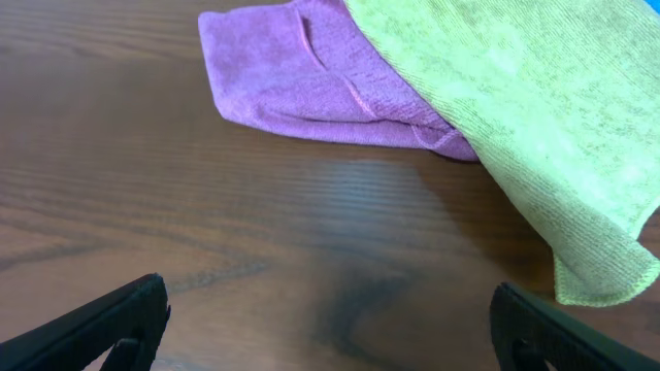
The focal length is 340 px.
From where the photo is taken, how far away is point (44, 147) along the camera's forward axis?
0.252m

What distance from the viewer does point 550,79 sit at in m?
0.252

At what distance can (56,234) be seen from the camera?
0.703 ft

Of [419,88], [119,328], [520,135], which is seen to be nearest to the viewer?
[119,328]

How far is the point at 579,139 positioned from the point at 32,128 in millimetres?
407

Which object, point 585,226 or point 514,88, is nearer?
point 585,226

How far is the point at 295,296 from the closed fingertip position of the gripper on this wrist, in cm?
9.9

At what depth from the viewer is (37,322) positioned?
0.187 meters

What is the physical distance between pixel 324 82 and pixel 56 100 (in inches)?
9.13

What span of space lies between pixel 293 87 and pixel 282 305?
13.9 cm

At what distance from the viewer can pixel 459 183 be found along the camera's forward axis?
21.9cm

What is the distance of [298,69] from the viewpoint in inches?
10.36

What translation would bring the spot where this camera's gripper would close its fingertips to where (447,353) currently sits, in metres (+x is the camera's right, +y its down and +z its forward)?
(0.061, 0.052, 0.074)

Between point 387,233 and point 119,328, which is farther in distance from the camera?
point 387,233

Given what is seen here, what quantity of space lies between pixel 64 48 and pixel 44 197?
169 millimetres

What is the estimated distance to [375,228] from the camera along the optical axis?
0.206 m

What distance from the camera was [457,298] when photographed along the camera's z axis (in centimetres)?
18.3

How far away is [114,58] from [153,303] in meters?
0.298

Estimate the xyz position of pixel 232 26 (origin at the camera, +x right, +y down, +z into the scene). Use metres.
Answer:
(-0.083, -0.139, 0.293)

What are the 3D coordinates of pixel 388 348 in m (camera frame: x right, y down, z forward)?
(0.032, 0.085, 0.172)

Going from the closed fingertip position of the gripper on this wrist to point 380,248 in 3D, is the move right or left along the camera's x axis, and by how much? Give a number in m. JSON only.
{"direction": "right", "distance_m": 0.032}

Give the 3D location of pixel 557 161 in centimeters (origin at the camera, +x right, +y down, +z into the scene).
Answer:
(14.4, -1.4, 20.8)

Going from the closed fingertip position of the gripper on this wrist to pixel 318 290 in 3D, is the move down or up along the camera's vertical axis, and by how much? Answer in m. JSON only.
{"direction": "down", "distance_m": 0.025}

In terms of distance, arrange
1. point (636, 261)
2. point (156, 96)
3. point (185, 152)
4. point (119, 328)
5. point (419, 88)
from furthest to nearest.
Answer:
1. point (156, 96)
2. point (185, 152)
3. point (419, 88)
4. point (636, 261)
5. point (119, 328)

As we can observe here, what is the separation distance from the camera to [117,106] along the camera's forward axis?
27.1cm

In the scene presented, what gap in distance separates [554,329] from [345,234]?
140 mm

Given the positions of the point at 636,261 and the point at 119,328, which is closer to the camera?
the point at 119,328
